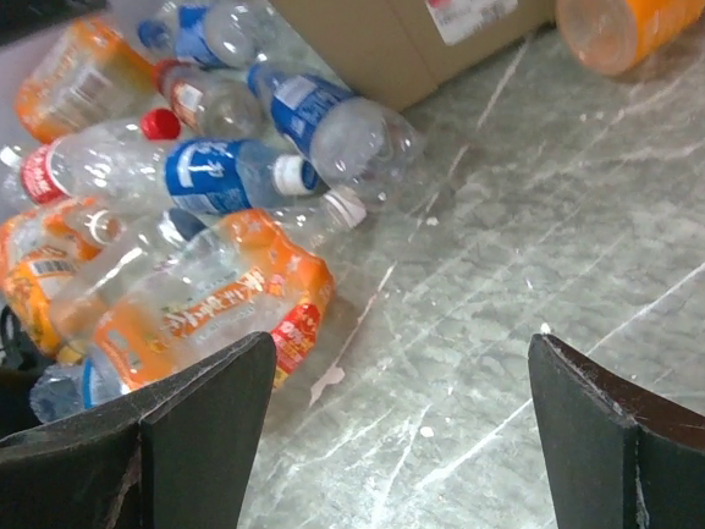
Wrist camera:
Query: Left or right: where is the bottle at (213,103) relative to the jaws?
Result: Left.
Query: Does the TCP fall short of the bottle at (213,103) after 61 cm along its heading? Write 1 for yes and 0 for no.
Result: 0
